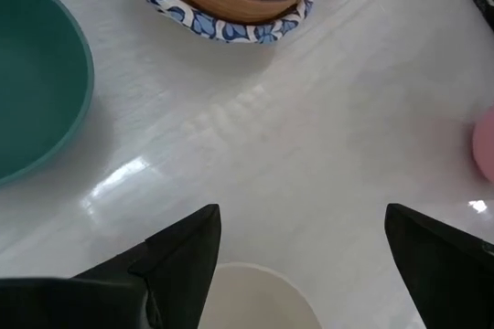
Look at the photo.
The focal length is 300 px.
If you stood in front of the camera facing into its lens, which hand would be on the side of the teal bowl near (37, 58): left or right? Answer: right
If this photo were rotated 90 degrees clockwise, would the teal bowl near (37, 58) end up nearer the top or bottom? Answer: top
